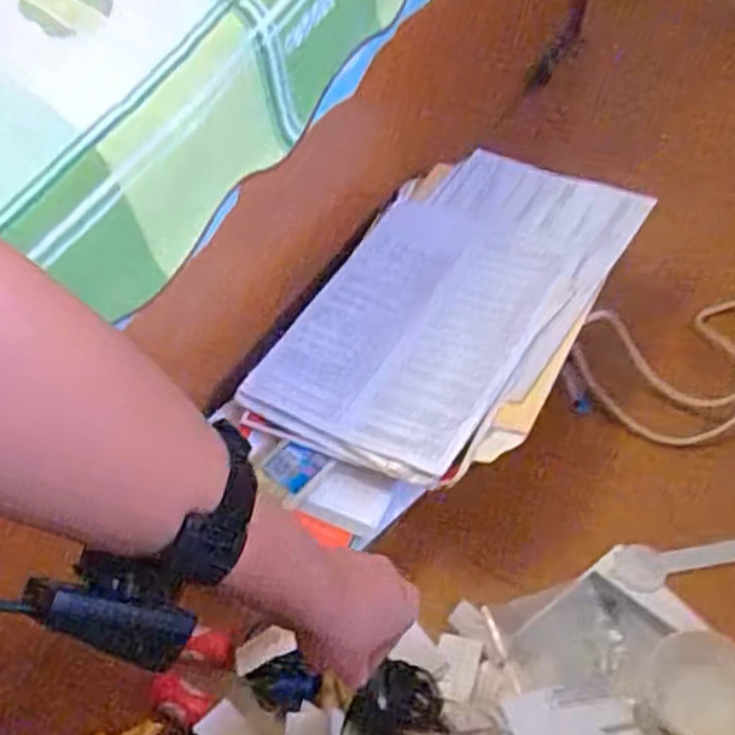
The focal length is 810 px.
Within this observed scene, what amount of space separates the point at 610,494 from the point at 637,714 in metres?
0.204

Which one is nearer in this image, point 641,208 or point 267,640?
point 267,640

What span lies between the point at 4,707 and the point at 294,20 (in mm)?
579

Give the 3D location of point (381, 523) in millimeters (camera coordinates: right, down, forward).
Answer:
(13, 137, 690)

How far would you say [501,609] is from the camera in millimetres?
690

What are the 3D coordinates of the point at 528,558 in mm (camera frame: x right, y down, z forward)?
(146, 174, 721)

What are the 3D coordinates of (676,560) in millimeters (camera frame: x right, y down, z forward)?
(279, 176, 714)

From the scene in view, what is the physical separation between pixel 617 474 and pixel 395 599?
1.232 ft

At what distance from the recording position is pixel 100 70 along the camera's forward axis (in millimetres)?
510

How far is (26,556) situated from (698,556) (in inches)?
23.06

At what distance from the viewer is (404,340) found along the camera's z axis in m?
0.756

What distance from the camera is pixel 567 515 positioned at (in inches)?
29.33

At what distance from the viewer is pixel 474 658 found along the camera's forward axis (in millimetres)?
667

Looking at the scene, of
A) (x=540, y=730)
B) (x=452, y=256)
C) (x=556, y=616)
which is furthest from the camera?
(x=452, y=256)

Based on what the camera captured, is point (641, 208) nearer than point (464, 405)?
No

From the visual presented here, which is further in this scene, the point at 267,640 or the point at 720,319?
the point at 720,319

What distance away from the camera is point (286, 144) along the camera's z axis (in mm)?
644

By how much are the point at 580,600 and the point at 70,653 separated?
442 millimetres

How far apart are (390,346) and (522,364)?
0.127 metres

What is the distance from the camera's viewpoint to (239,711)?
25.34 inches

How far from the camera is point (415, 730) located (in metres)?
0.606

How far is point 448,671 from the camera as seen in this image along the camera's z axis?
65.6 cm

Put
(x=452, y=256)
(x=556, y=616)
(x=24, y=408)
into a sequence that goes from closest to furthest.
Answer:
(x=24, y=408), (x=556, y=616), (x=452, y=256)
